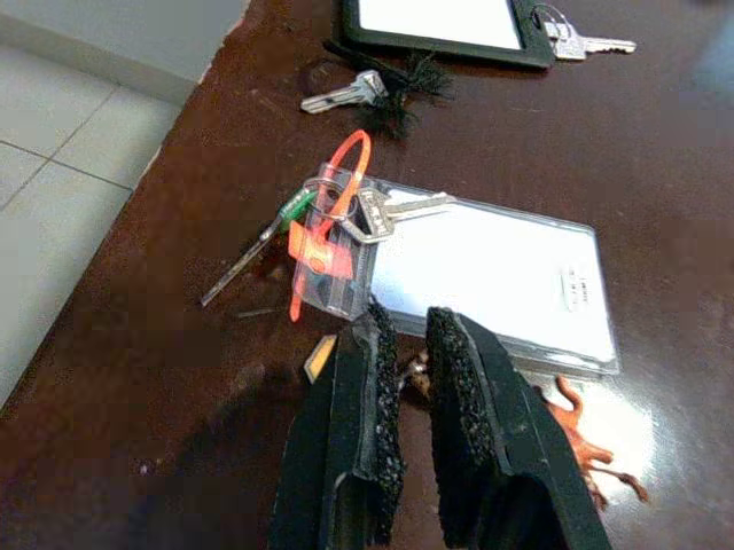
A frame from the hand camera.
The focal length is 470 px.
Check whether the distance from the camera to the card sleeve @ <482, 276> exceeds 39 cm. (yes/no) no
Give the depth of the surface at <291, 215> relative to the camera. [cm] About 16 cm from the camera.
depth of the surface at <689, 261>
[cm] I'd estimate 19 cm.
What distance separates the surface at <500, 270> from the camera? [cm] The depth is 16 cm.
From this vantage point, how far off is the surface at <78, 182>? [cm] Looks like 104 cm.
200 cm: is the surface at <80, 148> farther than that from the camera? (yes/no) no
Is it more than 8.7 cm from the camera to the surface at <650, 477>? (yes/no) yes
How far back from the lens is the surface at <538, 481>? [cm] 6 cm.
